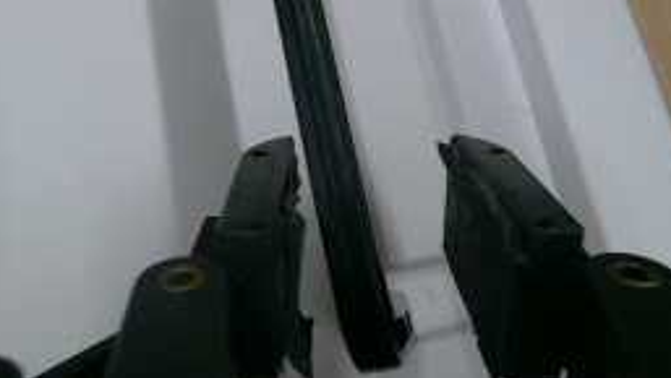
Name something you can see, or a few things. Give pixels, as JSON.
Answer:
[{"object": "lid", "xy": [32, 92]}, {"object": "handle", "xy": [325, 116]}]

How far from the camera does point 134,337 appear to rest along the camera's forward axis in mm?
61

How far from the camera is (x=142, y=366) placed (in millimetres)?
57

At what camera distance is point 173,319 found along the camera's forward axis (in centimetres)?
6.4

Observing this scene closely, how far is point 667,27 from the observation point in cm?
35.6
